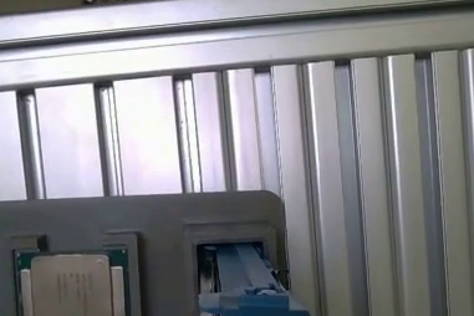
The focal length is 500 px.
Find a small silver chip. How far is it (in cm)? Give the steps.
Location: (71, 285)
Edges: (32, 300), (110, 297)
Size in the image = sqrt((110 - 32)^2 + (300 - 297)^2) = 78 px
Actual size ≈ 3.6 cm
Depth = focal length * actual size / size in the image = 500 * 3.6 / 78 = 23.1 cm
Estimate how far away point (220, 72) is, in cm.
24.5
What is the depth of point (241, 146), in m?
0.245
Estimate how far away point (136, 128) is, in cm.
24.5
